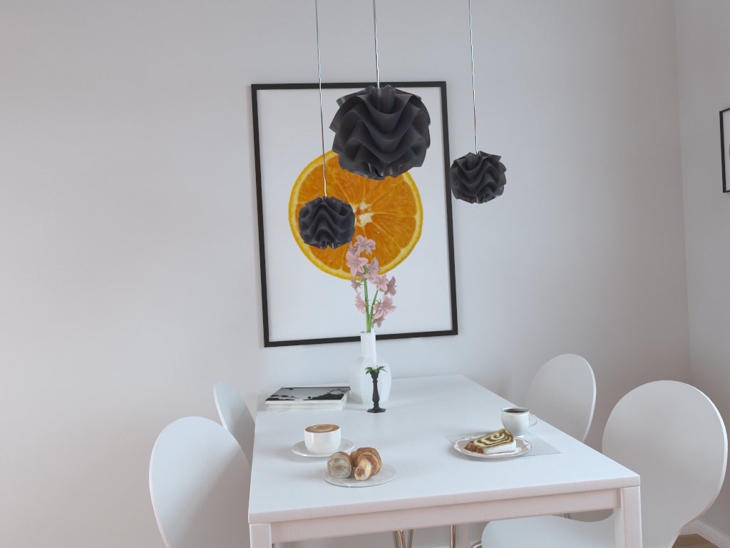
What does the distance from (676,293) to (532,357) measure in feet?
2.32

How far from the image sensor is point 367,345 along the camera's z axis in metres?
2.18

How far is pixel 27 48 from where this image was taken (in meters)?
2.43

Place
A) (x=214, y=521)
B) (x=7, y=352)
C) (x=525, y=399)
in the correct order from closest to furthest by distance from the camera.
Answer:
(x=214, y=521)
(x=7, y=352)
(x=525, y=399)

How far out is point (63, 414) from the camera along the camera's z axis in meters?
2.45

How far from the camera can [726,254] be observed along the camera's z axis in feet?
8.28

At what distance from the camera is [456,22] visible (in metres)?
2.64

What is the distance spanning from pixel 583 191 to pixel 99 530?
7.91 feet

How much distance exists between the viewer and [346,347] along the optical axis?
102 inches

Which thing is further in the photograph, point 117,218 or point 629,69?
point 629,69

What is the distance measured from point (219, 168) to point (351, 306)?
2.52 ft

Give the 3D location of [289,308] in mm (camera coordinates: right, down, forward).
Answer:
(-230, 168, 2546)

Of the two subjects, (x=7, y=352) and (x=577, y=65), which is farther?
(x=577, y=65)

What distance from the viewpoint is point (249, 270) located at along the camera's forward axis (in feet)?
8.32

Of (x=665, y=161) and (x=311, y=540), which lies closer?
(x=311, y=540)

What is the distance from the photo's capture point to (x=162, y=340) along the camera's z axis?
8.19 ft

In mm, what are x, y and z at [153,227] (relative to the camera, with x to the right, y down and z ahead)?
(-758, -153, 2490)

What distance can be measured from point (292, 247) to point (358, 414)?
0.81 m

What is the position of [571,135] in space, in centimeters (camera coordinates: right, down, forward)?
(96, -56, 270)

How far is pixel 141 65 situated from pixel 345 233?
1.23m

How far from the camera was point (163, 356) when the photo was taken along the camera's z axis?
2.50 m

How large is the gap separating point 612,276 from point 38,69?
249cm

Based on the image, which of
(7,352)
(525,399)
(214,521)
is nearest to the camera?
(214,521)
